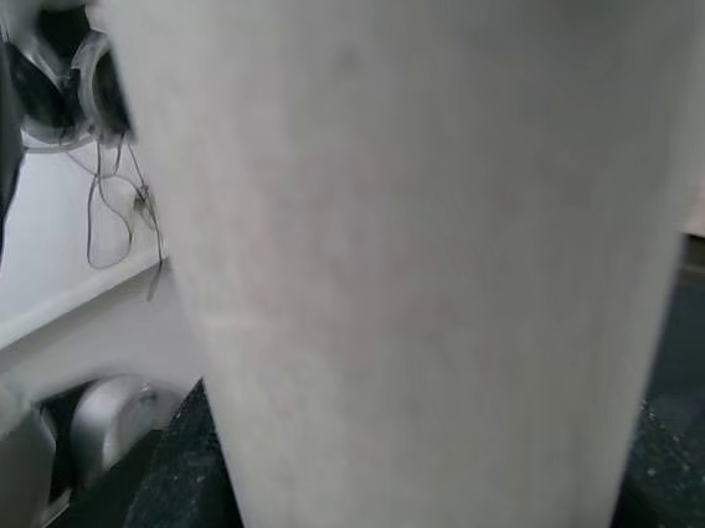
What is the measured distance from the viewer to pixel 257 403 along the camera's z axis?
59 millimetres

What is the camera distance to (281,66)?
4.4 cm

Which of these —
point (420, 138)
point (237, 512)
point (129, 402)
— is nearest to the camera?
point (420, 138)

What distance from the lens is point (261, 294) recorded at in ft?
0.177

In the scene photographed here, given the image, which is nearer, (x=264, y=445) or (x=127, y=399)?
(x=264, y=445)

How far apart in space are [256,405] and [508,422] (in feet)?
0.095

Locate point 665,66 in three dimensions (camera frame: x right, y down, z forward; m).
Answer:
(0.028, -0.017, 0.044)

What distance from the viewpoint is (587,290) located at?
0.171 ft

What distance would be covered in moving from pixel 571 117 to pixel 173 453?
0.061 meters

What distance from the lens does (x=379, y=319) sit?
0.053m

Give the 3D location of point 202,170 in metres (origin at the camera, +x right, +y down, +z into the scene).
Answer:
(-0.015, -0.009, 0.050)

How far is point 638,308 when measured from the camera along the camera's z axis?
0.055 meters

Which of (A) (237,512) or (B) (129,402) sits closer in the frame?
(A) (237,512)

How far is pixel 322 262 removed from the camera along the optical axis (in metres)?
0.051

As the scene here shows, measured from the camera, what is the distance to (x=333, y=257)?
0.051 m

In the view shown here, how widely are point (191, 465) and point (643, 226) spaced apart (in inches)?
2.34

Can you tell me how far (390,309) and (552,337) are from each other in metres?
0.018

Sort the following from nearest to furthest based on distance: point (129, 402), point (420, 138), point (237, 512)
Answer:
point (420, 138), point (237, 512), point (129, 402)

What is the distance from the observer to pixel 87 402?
1.132ft

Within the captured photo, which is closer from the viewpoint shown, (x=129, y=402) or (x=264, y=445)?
(x=264, y=445)

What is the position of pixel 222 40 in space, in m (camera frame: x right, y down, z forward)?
(-0.012, -0.020, 0.044)

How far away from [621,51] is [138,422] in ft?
1.246

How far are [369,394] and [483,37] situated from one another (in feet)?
0.123
